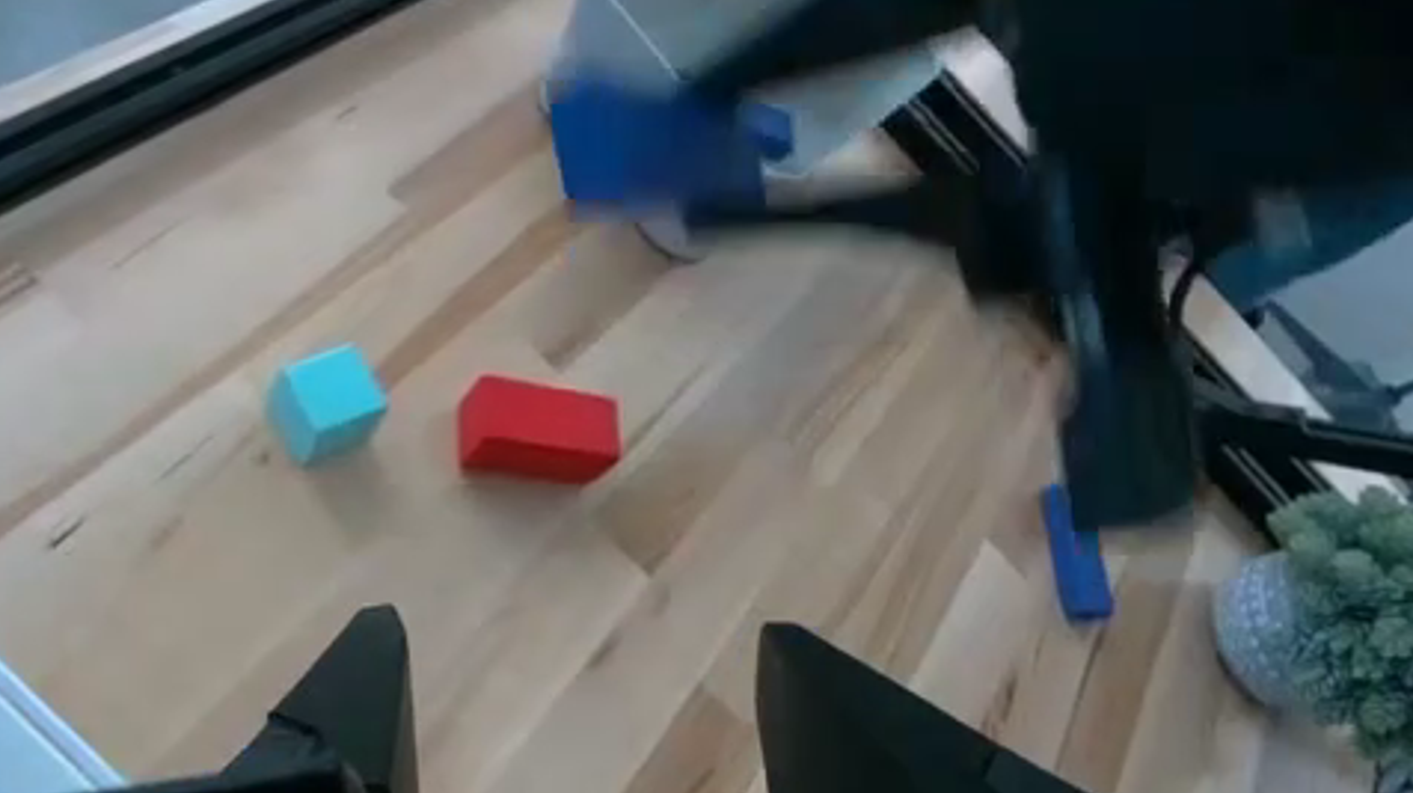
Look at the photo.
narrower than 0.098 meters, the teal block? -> Yes.
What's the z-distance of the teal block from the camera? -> 0.348 meters.
